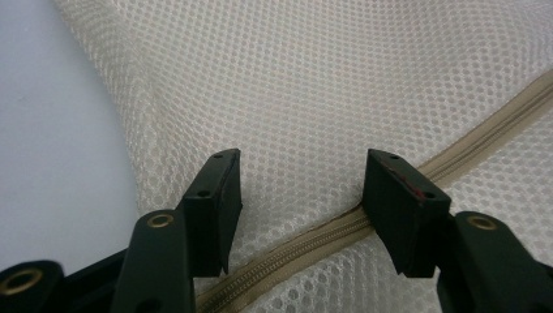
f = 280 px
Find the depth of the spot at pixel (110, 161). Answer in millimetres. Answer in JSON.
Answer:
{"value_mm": 118}
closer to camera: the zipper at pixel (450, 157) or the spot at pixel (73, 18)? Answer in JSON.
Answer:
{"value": "zipper at pixel (450, 157)"}
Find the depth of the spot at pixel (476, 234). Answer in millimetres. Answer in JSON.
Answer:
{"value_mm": 60}
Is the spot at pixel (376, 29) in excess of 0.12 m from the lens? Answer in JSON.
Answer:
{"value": true}
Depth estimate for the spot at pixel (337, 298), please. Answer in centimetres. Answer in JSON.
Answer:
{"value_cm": 8.4}
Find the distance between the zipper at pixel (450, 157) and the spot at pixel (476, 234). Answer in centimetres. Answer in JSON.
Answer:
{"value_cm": 5.2}
